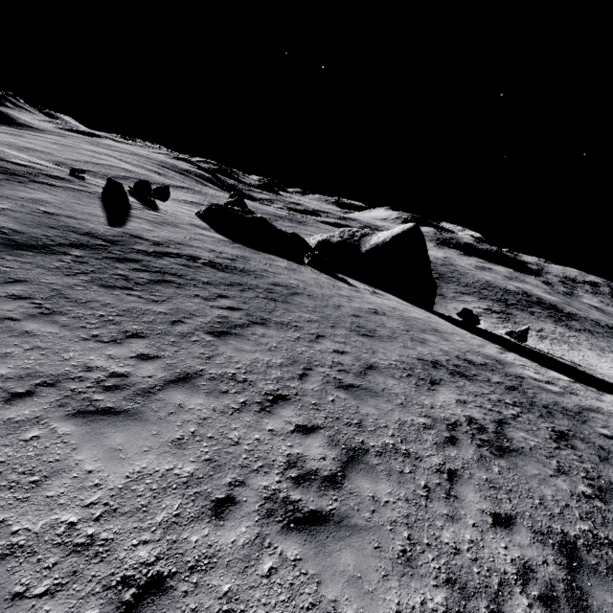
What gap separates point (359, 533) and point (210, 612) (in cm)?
237

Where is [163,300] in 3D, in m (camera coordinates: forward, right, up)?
(10.20, -4.76, 0.21)

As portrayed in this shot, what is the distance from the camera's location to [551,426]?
32.4 ft

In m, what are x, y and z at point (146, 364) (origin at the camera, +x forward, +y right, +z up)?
(7.10, -3.72, -1.34)

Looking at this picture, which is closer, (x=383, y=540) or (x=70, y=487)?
(x=70, y=487)

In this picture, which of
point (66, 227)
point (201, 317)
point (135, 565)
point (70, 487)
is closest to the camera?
point (135, 565)

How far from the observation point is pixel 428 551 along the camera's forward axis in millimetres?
4898

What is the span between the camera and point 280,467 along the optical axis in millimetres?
5559

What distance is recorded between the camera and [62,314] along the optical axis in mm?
7949

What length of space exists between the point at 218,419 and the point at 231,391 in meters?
0.93

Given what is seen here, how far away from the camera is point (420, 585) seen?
4.39 meters

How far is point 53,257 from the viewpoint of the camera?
35.3 feet

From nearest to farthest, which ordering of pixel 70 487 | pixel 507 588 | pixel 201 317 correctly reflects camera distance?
pixel 70 487
pixel 507 588
pixel 201 317

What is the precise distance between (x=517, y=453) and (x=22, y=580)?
9.77 meters

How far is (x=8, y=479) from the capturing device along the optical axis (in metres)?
4.15

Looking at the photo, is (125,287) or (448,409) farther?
(125,287)

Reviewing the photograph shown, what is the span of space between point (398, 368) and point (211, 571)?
26.5 ft

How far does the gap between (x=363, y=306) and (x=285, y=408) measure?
992 centimetres

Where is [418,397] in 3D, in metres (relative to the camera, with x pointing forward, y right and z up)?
(9.17, 3.34, -2.71)

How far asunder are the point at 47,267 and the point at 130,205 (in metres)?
12.5

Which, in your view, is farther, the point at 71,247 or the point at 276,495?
the point at 71,247

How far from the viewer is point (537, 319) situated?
55.3 m

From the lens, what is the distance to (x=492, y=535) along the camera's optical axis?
5.49 metres
